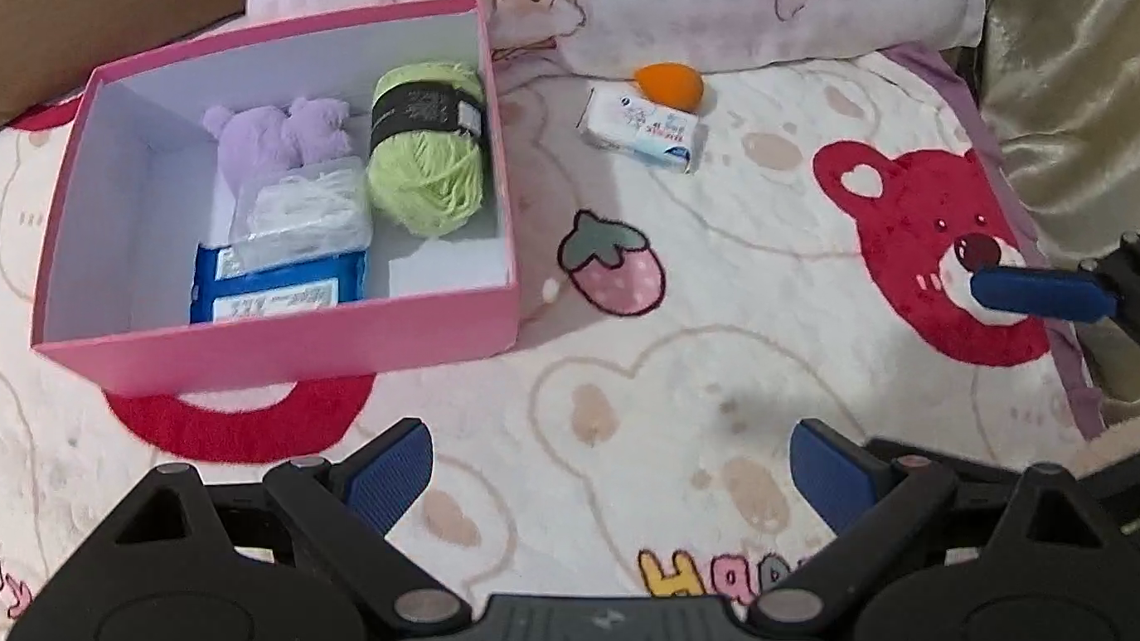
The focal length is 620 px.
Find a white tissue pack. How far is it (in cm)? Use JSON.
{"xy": [642, 129], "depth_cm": 44.6}
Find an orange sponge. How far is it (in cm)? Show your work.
Pixel: (669, 84)
Edge pixels: (633, 73), (703, 94)
Apparent size = sqrt((703 - 633)**2 + (94 - 73)**2) = 73 px
True size ~ 5.7 cm
Depth = focal length * true size / apparent size = 620 * 5.7 / 73 = 48.4 cm
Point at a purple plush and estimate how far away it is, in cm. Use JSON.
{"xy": [283, 136], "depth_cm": 38.6}
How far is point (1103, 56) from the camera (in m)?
0.607
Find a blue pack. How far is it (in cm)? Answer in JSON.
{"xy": [275, 293], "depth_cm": 36.0}
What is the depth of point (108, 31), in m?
0.384
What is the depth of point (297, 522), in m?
0.075
